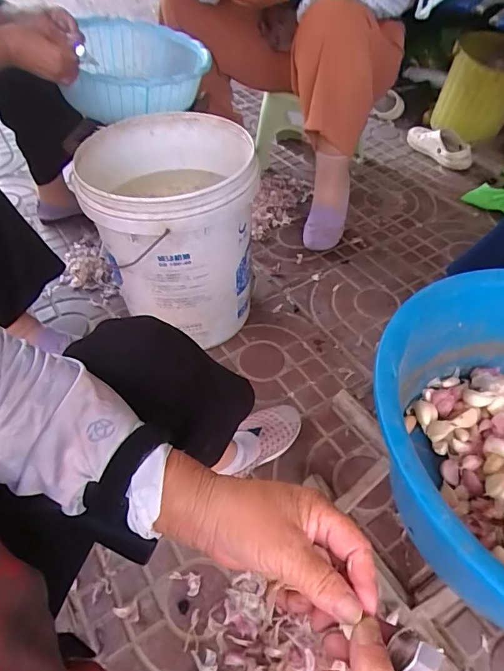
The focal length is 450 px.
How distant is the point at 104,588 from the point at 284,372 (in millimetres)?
470

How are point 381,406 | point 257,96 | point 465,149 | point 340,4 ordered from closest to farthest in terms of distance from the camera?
point 381,406, point 340,4, point 465,149, point 257,96

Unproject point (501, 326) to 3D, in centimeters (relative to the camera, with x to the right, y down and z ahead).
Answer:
(26.7, -1.0, 48.7)

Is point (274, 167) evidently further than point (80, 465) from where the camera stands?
Yes

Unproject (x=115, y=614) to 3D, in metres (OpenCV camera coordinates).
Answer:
(-0.188, 0.386, 0.628)

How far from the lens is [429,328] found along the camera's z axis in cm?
45.8

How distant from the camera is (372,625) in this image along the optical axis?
24.8 cm

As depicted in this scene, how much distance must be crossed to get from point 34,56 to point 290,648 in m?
0.91

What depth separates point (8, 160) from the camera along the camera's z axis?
1394mm

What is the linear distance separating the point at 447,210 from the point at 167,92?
0.77 m

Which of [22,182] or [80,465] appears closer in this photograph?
[80,465]

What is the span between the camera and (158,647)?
0.61 m

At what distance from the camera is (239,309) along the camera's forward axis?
3.015 ft

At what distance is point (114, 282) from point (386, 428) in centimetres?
85.6

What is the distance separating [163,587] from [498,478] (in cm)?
48.3

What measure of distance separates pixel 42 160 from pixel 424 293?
1.04m

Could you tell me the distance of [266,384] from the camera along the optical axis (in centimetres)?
88.1

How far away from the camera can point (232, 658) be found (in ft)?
1.95

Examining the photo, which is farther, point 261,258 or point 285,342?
point 261,258

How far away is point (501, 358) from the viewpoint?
19.99 inches

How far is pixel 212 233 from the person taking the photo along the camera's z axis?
0.71 meters

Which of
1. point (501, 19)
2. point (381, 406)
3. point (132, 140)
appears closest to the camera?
point (381, 406)

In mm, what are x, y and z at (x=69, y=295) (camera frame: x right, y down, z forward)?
(-414, -90, 1032)
